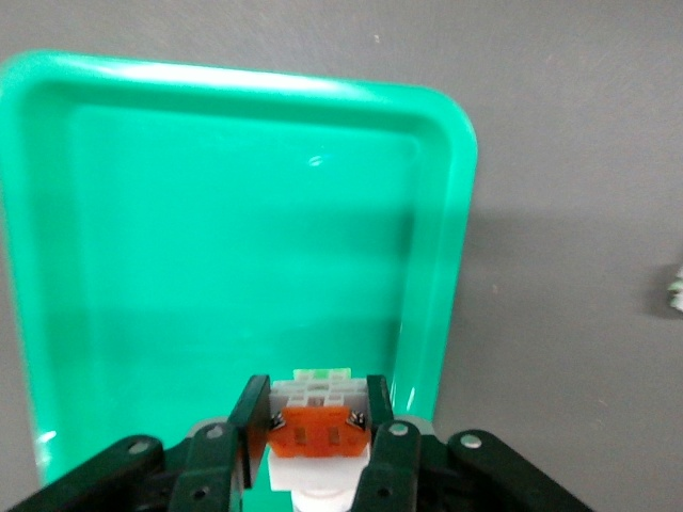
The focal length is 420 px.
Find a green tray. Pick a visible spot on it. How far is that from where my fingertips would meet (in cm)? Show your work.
Where the fingertips would meet: pixel (318, 416), depth ≈ 16.4 cm
Green tray: pixel (217, 226), depth ≈ 26.5 cm
Forward = object depth − fingertip depth = 26.5 − 16.4 = 10.1 cm
Right of the fingertips ≈ -7.2 cm
Down from the fingertips ≈ -8.4 cm
Distance = √(forward² + right² + down²) = √(10.1² + (-7.2)² + (-8.4)²) = 15.0 cm
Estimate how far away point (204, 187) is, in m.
0.258
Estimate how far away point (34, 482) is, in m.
0.320
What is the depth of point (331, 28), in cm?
23.6
